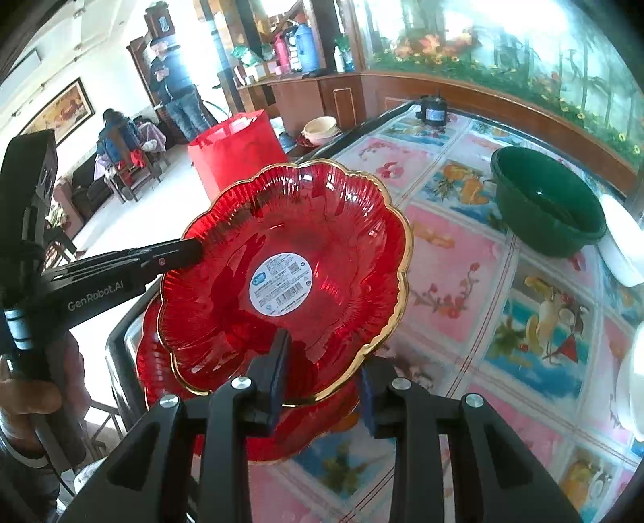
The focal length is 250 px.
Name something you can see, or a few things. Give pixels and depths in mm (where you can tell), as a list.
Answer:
- dark green bowl (548, 201)
- long table (447, 262): 219 mm
- red scalloped glass plate (290, 217)

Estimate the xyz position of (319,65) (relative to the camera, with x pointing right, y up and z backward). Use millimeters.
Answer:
(0, 1243, -1110)

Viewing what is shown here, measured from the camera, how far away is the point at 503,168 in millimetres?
224

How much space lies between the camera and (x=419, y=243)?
238mm

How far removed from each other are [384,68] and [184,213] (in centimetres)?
179.7

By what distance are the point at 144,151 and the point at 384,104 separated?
2.71 m

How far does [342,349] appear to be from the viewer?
0.11 metres

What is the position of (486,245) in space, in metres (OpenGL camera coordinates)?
(0.178, 0.028, -0.220)

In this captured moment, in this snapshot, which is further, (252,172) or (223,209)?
(252,172)

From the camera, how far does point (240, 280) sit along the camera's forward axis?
0.17 meters

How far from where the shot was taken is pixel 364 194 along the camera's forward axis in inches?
5.57

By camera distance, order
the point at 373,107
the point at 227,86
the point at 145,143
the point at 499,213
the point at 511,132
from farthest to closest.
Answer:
the point at 145,143, the point at 227,86, the point at 373,107, the point at 511,132, the point at 499,213

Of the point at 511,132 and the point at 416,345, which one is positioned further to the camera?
the point at 511,132

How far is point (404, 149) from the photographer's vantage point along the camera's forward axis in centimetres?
35.8

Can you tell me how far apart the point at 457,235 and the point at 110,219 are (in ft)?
11.67

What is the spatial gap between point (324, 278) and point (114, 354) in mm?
281

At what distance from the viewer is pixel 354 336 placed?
111 millimetres

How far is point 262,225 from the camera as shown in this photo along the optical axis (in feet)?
0.58
